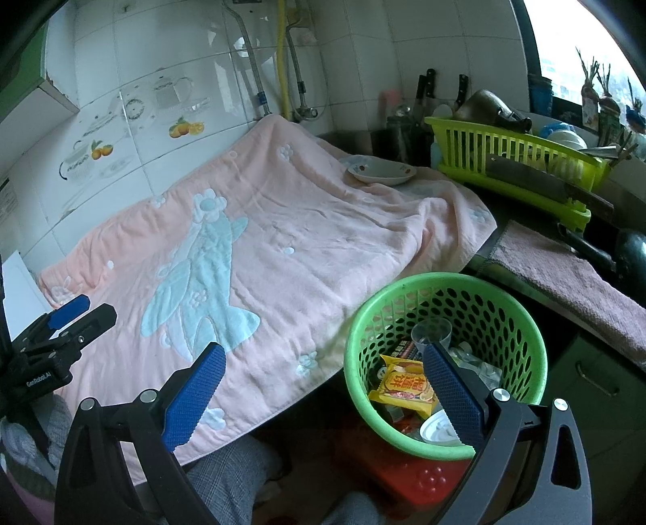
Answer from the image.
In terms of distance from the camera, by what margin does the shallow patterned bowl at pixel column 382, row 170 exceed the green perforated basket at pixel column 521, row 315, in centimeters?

37.8

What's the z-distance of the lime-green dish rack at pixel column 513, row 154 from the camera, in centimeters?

34.5

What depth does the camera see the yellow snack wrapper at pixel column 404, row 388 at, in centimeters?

29.3

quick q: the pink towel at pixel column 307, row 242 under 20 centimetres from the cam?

no

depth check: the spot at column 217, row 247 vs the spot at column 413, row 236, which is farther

spot at column 217, row 247

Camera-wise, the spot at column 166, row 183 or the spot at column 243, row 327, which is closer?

spot at column 243, row 327

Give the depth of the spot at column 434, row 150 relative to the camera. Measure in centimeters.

58.0

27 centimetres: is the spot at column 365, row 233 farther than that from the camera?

yes

